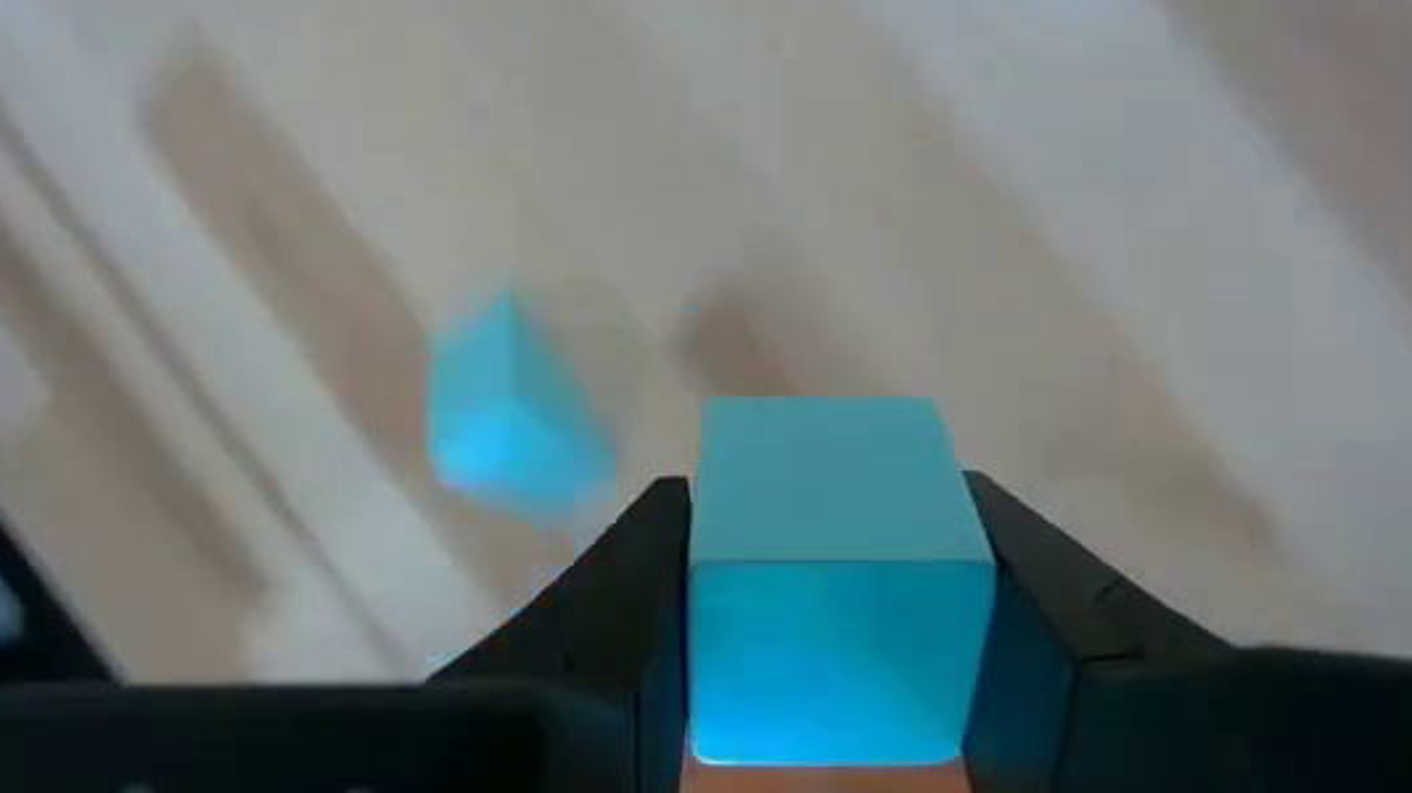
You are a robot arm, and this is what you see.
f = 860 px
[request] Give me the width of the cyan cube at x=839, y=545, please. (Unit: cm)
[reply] 2.8 centimetres
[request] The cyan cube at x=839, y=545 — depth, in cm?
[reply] 7.7 centimetres
